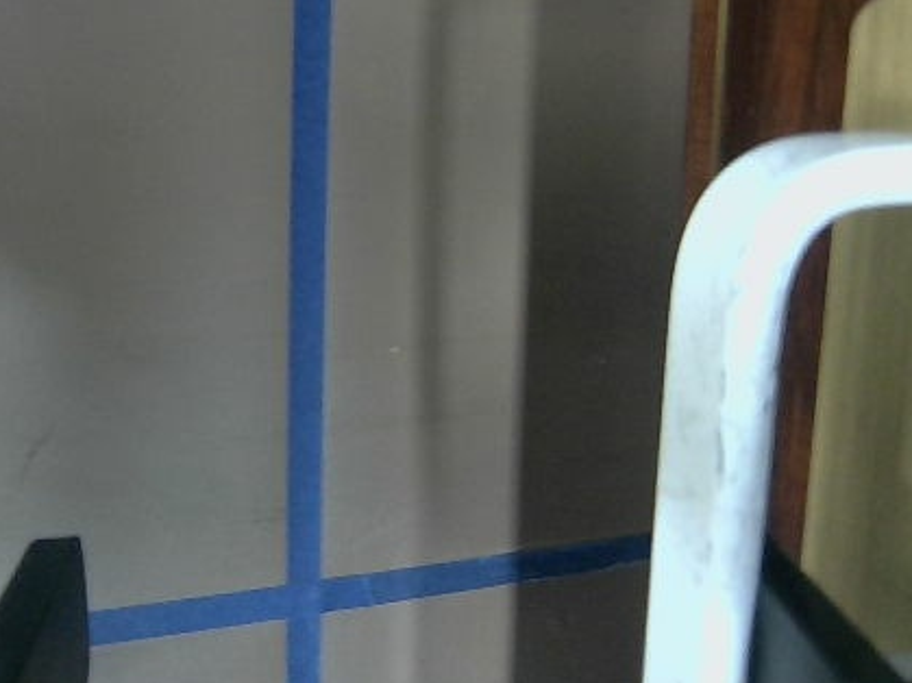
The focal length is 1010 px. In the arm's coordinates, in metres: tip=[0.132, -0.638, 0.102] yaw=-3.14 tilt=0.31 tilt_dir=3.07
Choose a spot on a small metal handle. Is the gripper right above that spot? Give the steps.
Small metal handle: at (706, 410)
Where the gripper would land: (232, 361)
Offset right in the image: about 0.030 m
Offset up in the image: about 0.032 m (measured in the arm's xy plane; from this camera angle, the point appears below the landing spot)
Image right, in the arm's axes = (cos(yaw), sin(yaw)) = (cos(-3.14), sin(-3.14)) = (-1.000, -0.002)
Image up, in the arm's axes = (-sin(yaw), cos(yaw)) = (0.002, -1.000)
Move = offset right * image right + offset up * image up = 0.030 * (-1.000, -0.002) + 0.032 * (0.002, -1.000) = (-0.030, -0.032) m
Goal = tip + move = (0.132, -0.638) + (-0.030, -0.032) = (0.102, -0.670) m
Distance to move = sqrt((-0.030)^2 + (-0.032)^2) = 0.044 m
Lined up (within 0.02 m)? 0.044 >= 0.02, so no
